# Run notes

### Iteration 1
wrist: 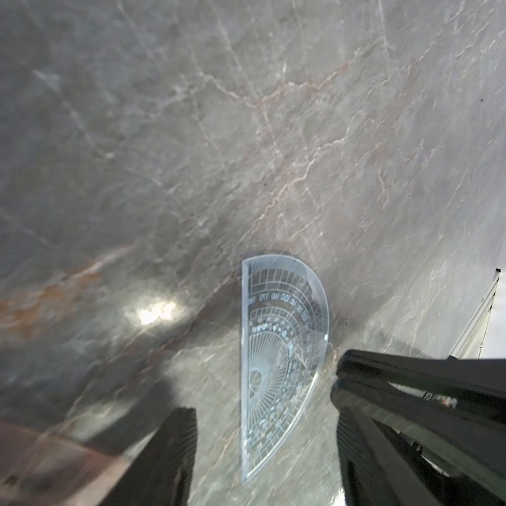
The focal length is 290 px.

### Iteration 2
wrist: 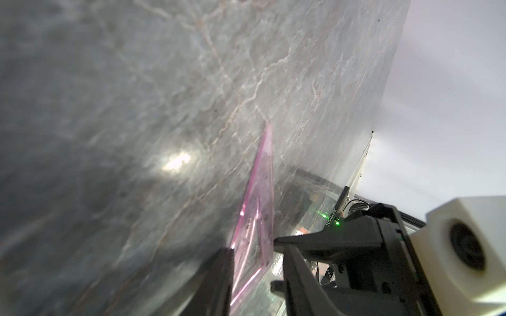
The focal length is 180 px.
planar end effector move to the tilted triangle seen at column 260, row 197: 0.3 cm to the right and 1.9 cm up

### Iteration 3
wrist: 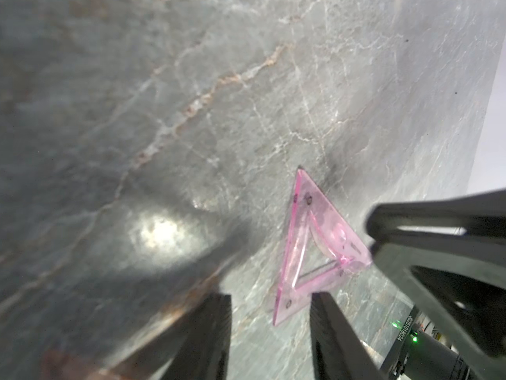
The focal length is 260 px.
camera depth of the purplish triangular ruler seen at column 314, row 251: 13.7 cm
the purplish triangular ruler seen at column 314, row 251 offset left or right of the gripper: 2.6 cm to the right

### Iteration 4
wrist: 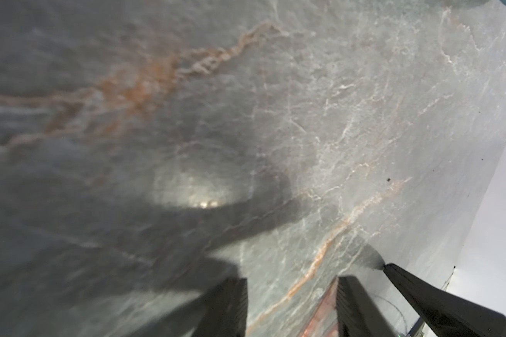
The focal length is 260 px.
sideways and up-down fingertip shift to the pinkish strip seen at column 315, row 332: 1.7 cm to the right and 8.2 cm down
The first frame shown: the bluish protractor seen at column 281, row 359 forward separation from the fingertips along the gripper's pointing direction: 3.7 cm
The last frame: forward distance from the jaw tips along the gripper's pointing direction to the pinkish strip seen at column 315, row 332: 3.1 cm
